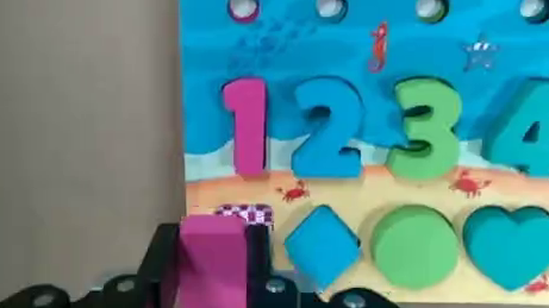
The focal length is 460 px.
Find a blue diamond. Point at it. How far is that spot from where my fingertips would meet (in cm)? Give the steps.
Where the fingertips would meet: pixel (214, 249), depth ≈ 15.6 cm
Blue diamond: pixel (323, 244), depth ≈ 18.8 cm
Ahead = object depth - fingertip depth = 18.8 - 15.6 = 3.2 cm
Right of the fingertips ≈ 4.3 cm
Down from the fingertips ≈ 0.9 cm
Distance = √(ahead² + right² + down²) = √(3.2² + 4.3² + 0.9²) = 5.4 cm
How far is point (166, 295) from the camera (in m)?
0.12
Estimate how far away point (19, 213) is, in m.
0.20
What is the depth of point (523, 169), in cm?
17.8
